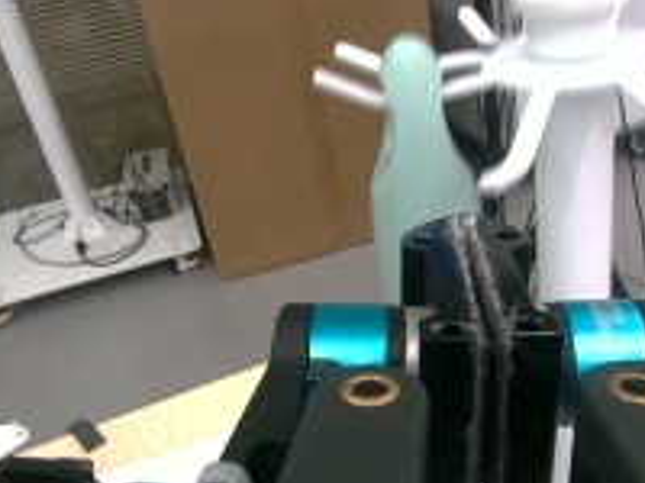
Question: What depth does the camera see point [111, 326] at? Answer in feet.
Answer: Point [111, 326] sits about 6.6 feet away.

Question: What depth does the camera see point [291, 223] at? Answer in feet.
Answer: Point [291, 223] sits about 6.8 feet away.

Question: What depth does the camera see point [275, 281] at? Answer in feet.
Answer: Point [275, 281] sits about 6.7 feet away.

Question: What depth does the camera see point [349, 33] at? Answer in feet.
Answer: Point [349, 33] sits about 6.1 feet away.

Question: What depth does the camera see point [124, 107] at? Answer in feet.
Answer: Point [124, 107] sits about 8.2 feet away.

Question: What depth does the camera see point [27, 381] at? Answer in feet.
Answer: Point [27, 381] sits about 6.1 feet away.

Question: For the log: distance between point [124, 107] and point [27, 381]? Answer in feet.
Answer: roughly 3.4 feet

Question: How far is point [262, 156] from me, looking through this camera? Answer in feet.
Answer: It's 6.5 feet away.

